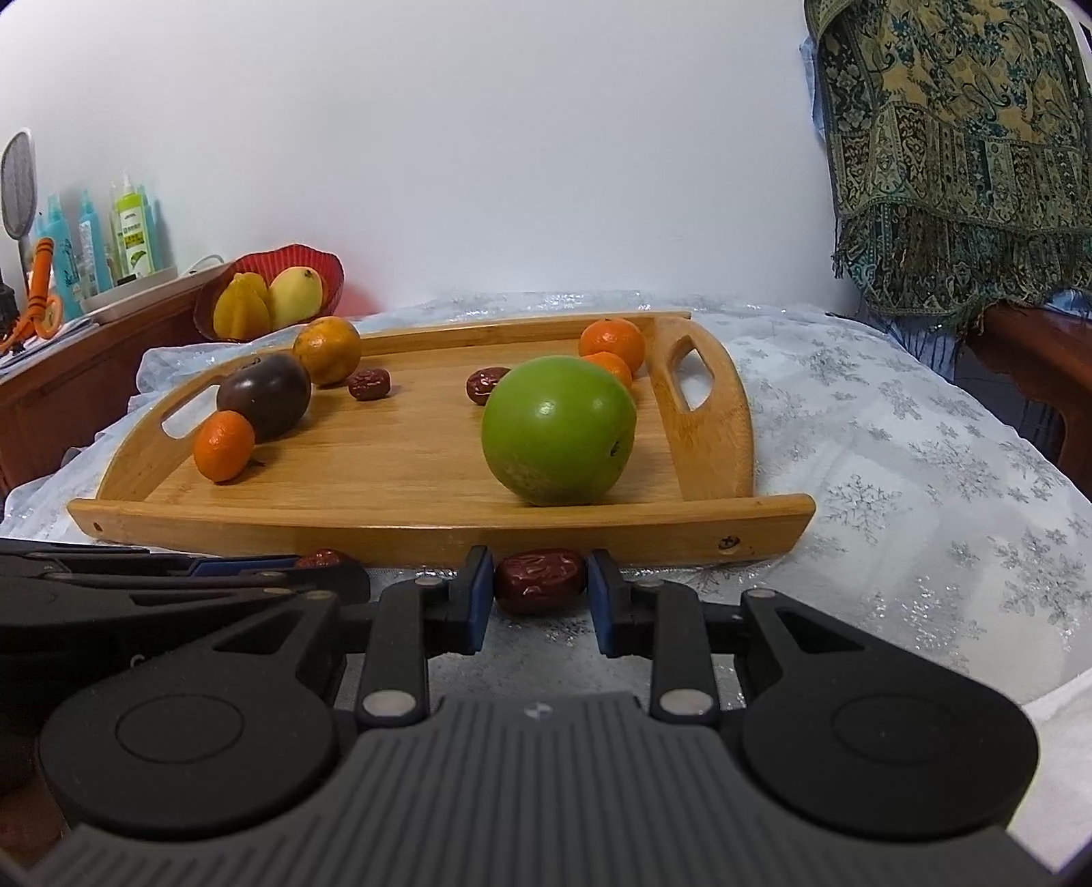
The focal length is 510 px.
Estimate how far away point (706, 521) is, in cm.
16.6
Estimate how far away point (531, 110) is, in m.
0.606
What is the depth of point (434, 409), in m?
0.306
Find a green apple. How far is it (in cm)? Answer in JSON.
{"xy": [559, 423], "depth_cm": 17.8}
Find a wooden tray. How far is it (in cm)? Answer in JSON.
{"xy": [388, 482], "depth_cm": 23.9}
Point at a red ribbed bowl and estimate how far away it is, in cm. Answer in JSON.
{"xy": [271, 263], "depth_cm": 68.1}
